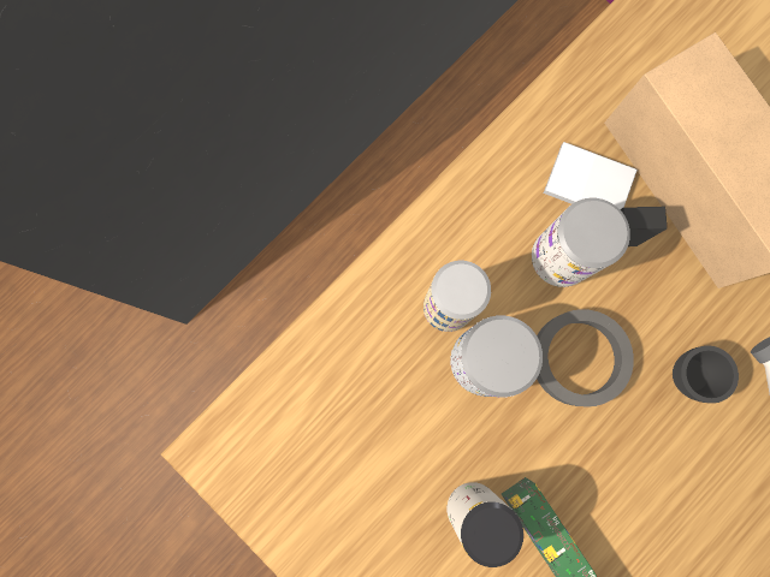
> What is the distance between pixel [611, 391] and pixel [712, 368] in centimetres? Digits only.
11.4
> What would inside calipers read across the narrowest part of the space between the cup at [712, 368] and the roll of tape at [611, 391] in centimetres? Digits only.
4.2
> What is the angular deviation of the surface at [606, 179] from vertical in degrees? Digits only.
90
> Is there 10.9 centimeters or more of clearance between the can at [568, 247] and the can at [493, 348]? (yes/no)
No.
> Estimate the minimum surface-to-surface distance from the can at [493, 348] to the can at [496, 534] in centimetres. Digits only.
8.8
